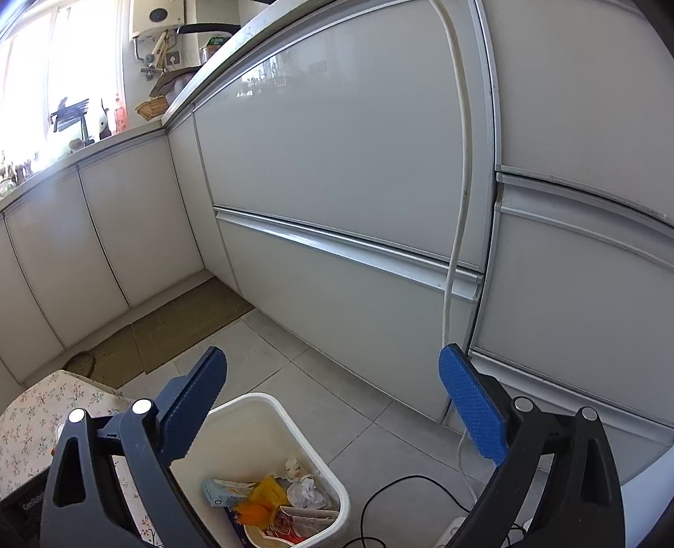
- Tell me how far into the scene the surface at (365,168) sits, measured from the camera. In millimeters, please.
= 304
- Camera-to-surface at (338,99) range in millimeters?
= 277
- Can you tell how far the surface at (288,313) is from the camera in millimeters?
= 657
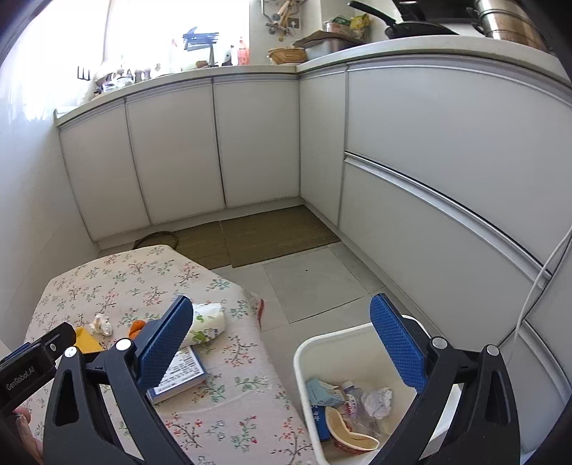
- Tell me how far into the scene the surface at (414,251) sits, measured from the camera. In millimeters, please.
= 517
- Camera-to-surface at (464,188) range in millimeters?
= 331
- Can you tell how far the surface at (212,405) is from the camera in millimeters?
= 215
